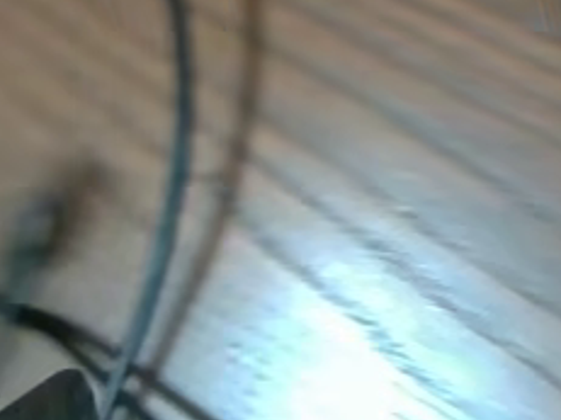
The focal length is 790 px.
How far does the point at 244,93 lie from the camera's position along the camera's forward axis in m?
0.20

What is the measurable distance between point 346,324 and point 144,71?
0.281ft

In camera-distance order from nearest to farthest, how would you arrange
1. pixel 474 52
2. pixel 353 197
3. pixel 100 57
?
pixel 474 52
pixel 353 197
pixel 100 57

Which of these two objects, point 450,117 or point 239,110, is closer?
point 450,117

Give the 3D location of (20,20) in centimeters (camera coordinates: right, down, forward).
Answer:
(-7.3, -5.4, 23.0)

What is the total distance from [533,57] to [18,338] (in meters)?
0.18

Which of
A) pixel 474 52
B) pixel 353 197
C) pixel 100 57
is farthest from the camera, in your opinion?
pixel 100 57

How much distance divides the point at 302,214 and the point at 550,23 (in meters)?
0.08

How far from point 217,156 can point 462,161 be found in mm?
66

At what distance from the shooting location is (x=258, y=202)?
206 millimetres

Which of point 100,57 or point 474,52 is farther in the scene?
point 100,57

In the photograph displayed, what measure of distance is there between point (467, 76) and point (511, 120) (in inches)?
0.55

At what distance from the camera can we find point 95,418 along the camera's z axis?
3.92 inches

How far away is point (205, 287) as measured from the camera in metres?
0.22

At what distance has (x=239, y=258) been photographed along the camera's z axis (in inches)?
8.34

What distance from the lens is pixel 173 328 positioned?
226mm

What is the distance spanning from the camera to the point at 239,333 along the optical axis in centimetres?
21.6

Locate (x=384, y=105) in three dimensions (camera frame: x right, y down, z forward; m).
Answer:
(0.025, -0.025, 0.185)

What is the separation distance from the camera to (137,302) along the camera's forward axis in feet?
0.76

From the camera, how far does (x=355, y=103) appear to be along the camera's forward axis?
18.8 centimetres

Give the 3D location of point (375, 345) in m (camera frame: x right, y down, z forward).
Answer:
(0.024, 0.034, 0.198)

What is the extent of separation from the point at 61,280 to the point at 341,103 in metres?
0.10
